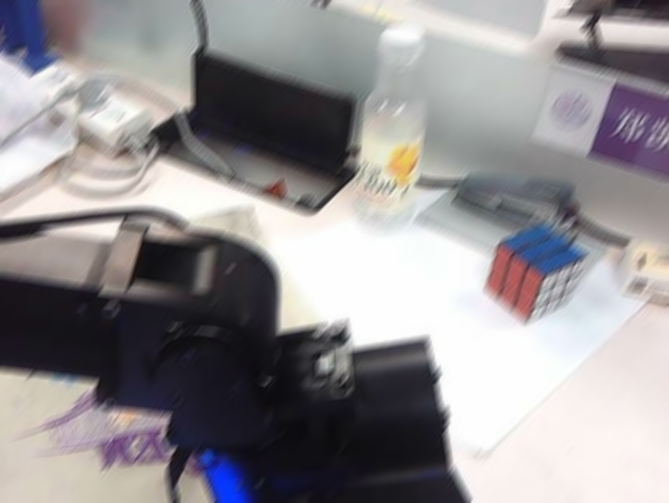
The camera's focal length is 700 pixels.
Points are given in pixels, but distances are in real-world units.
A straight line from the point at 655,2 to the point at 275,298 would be 1604 mm long.
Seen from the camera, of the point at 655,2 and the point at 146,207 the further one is the point at 655,2.
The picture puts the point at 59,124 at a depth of 857 mm.
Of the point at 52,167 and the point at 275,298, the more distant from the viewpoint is the point at 52,167.
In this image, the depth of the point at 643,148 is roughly 712 mm.
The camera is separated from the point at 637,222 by 757 mm.
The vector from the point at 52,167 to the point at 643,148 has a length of 643 mm.
